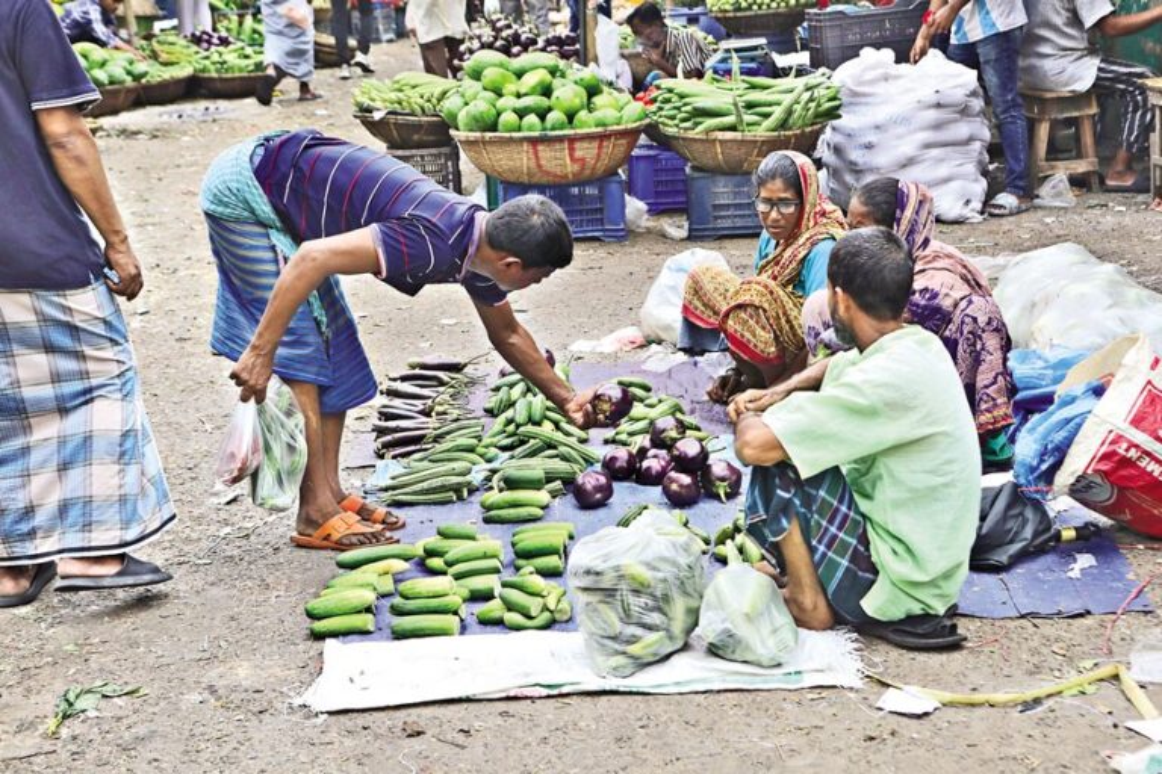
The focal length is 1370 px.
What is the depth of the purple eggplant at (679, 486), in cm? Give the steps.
Endpoints: (661, 489), (701, 489)
Physical span ~ 15.0 cm
Span in the image = 701 - 661 = 40 px
Depth = focal length * physical span / span in the image = 1370 * 15.0 / 40 = 513.8 cm
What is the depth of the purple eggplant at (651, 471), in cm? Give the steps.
Endpoints: (636, 471), (668, 471)
Physical span ~ 12.4 cm
Span in the image = 668 - 636 = 32 px
Depth = focal length * physical span / span in the image = 1370 * 12.4 / 32 = 530.9 cm
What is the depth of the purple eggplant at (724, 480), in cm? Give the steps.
Endpoints: (723, 459), (723, 502)
Physical span ~ 16.2 cm
Span in the image = 502 - 459 = 43 px
Depth = focal length * physical span / span in the image = 1370 * 16.2 / 43 = 516.1 cm
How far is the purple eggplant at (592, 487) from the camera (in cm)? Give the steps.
Endpoints: (571, 490), (613, 490)
Physical span ~ 15.8 cm
Span in the image = 613 - 571 = 42 px
Depth = focal length * physical span / span in the image = 1370 * 15.8 / 42 = 515.4 cm
